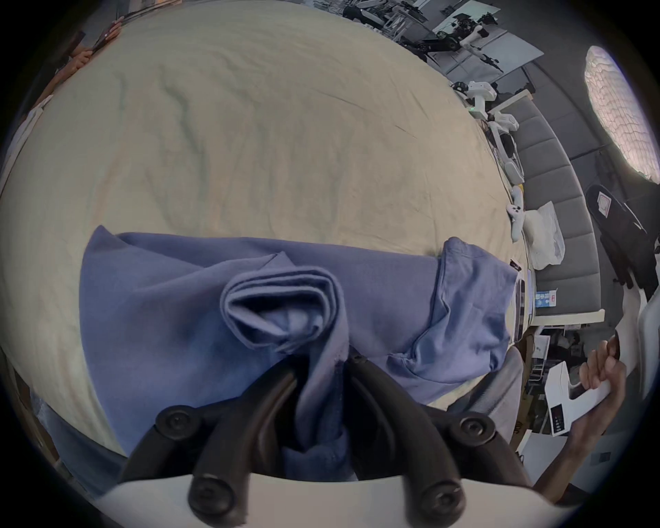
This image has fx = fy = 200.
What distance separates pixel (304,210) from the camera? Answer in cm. 13.1 cm from the camera.
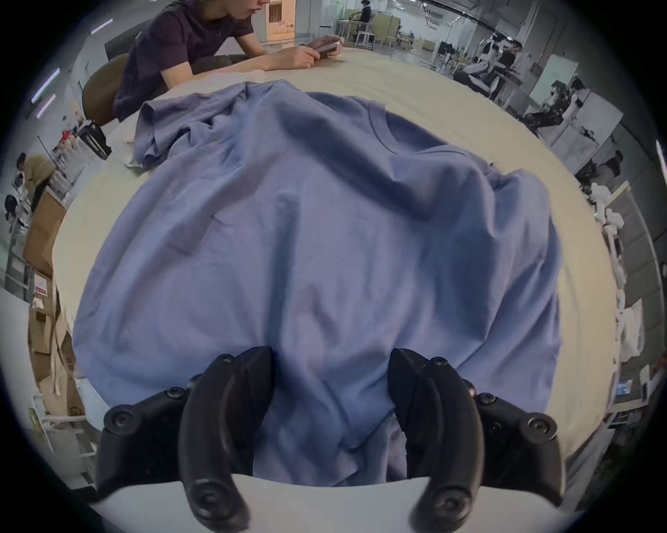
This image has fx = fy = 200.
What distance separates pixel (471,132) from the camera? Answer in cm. 26.1 cm from the camera.
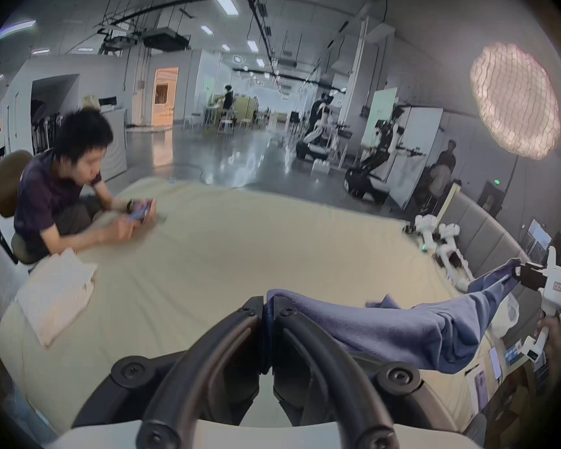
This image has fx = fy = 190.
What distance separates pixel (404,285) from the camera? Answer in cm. 57.3 cm from the camera.
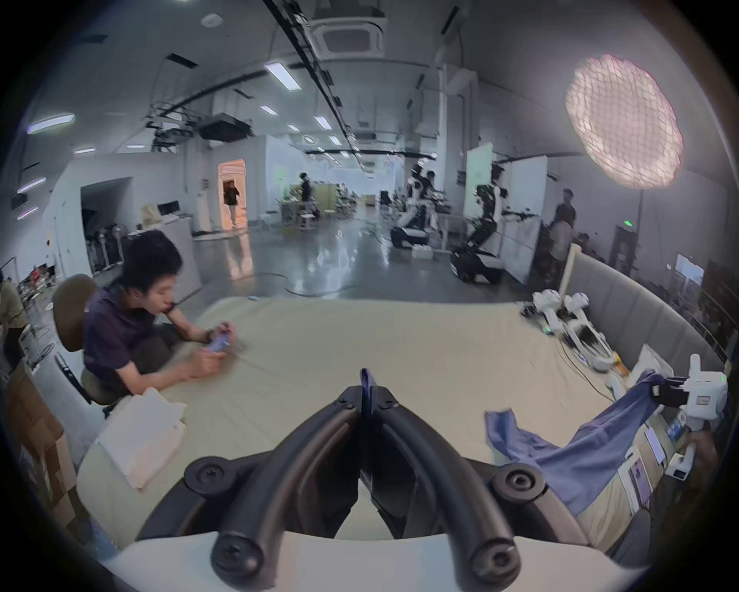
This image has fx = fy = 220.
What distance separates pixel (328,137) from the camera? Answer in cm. 567.7 cm from the camera.
